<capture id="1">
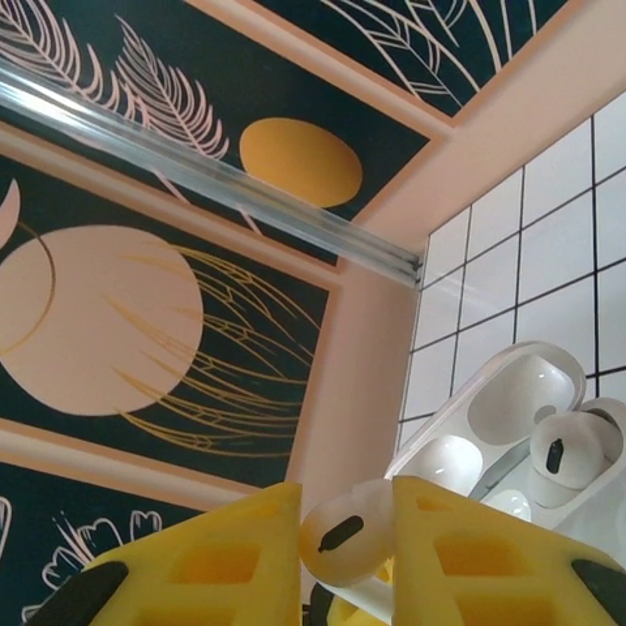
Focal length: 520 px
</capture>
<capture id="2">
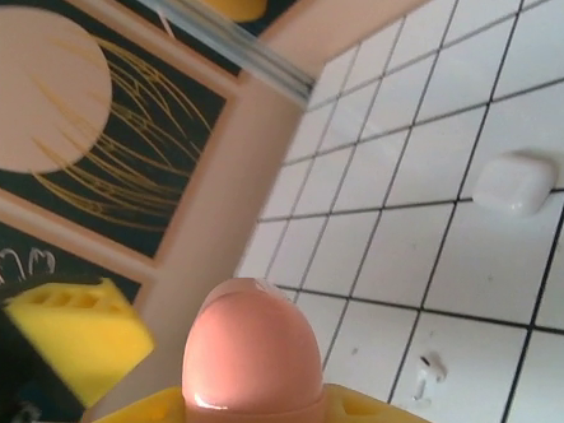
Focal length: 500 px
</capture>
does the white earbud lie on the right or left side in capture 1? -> right
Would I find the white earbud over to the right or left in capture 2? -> right
